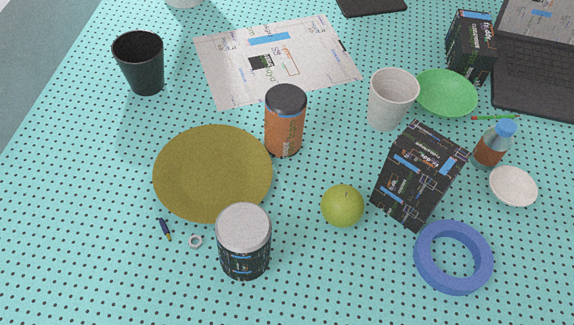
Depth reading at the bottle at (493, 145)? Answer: around 74 centimeters
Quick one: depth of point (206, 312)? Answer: around 63 centimeters
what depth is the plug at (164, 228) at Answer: around 69 centimeters
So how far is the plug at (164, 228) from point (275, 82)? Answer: around 36 centimeters
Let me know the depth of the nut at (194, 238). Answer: around 69 centimeters
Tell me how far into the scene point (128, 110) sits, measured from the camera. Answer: around 83 centimeters
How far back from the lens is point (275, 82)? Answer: around 89 centimeters
